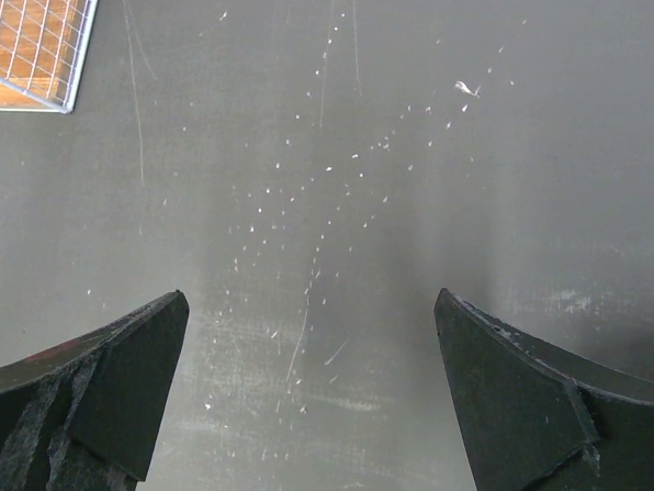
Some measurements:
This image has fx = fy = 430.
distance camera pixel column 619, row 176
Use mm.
195 mm
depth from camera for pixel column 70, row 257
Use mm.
283 mm
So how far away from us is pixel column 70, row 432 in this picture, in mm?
78 mm
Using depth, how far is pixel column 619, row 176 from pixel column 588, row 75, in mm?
51 mm
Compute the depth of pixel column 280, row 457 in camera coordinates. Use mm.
223 mm
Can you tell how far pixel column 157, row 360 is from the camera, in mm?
122 mm
